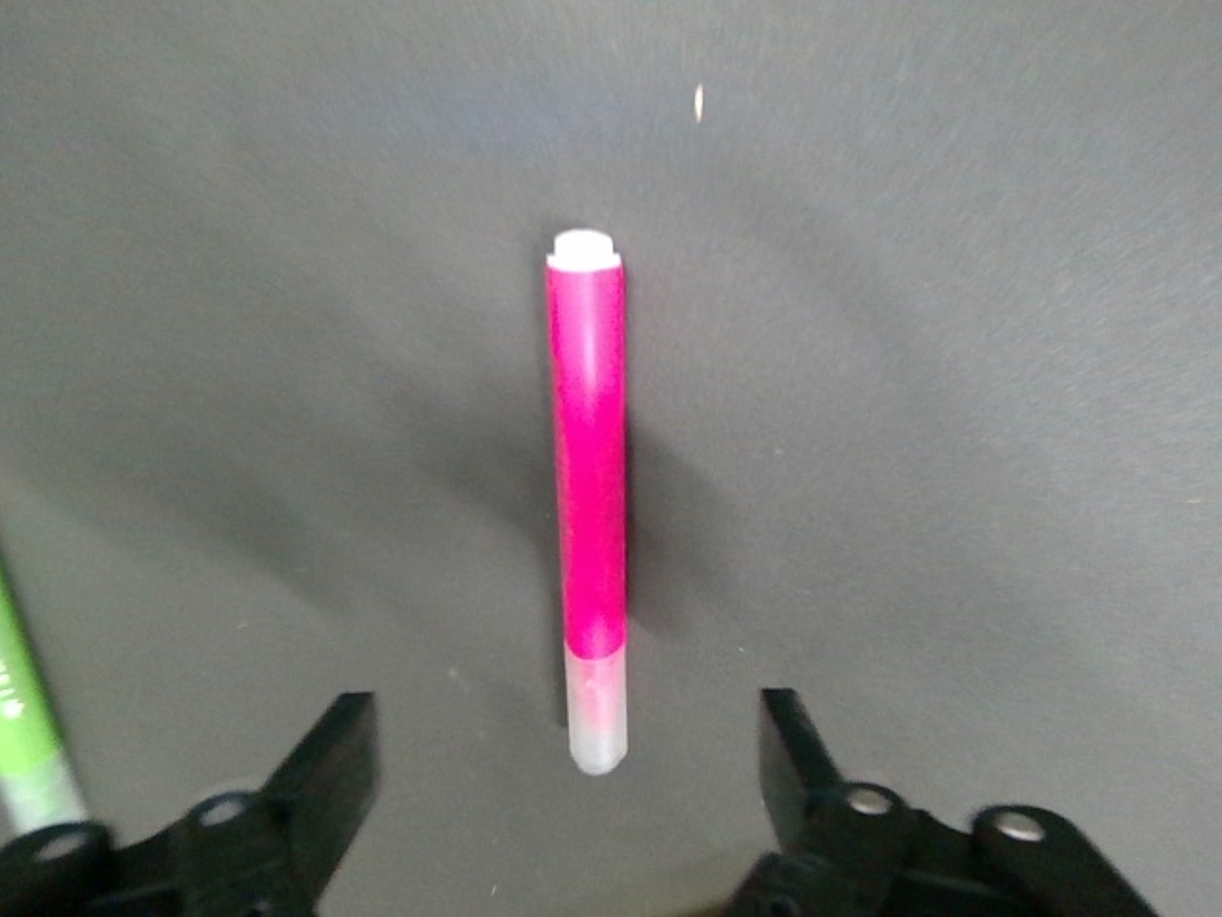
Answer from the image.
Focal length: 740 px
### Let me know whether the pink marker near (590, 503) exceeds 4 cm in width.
No.

